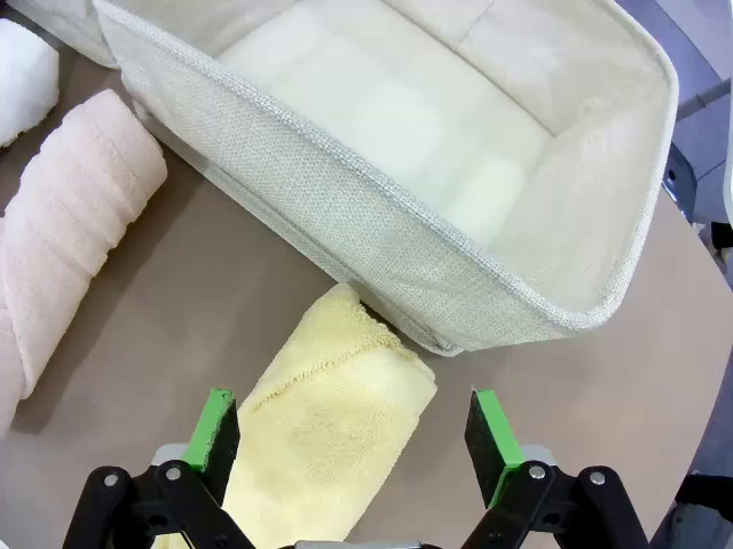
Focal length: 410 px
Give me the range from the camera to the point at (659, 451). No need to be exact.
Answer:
286 mm
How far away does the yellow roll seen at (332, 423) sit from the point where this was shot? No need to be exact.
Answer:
172 mm
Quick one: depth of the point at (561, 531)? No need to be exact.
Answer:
86 mm
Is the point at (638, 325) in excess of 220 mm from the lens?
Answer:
yes
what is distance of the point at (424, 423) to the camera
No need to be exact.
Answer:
246 mm
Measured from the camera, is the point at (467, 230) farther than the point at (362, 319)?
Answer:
yes
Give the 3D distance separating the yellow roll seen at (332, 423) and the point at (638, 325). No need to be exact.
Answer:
268 mm
